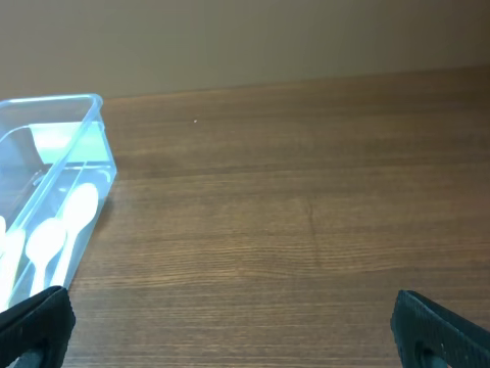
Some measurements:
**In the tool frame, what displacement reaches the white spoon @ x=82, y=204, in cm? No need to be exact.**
Go 16 centimeters to the left, 10 centimeters down and 24 centimeters forward.

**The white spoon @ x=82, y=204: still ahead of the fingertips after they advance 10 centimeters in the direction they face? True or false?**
true

